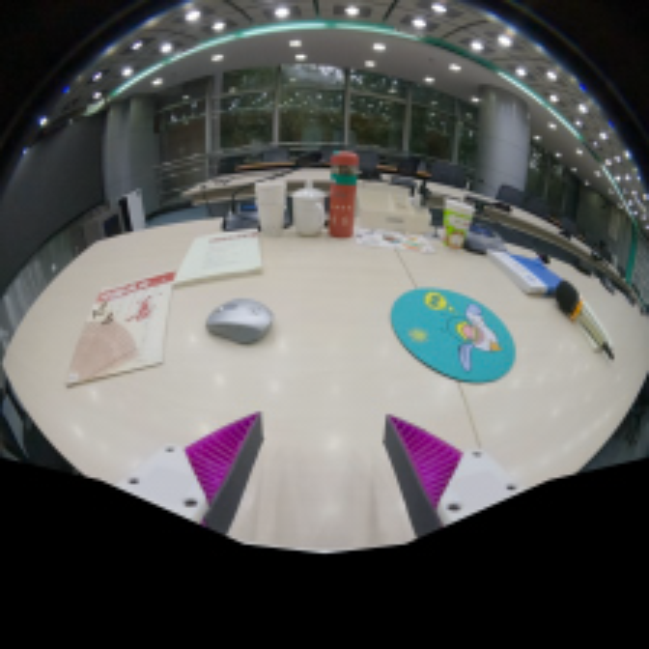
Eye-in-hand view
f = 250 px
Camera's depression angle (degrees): 40
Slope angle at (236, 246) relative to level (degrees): 0
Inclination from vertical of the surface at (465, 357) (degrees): 90
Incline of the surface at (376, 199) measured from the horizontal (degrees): 34
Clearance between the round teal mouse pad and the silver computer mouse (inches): 6.8
